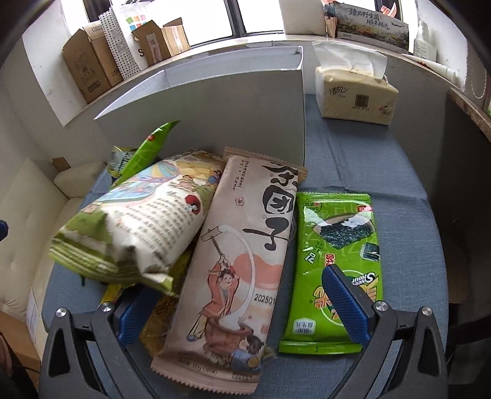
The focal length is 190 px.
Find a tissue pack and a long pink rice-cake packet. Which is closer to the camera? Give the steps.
Tissue pack: at (345, 94), depth ≈ 21.7 cm
Long pink rice-cake packet: at (214, 346), depth ≈ 8.9 cm
Comparison: 8.9 < 21.7
Closer to the camera: long pink rice-cake packet
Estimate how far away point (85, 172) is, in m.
0.648
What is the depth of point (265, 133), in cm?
16.8
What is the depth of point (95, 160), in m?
0.666
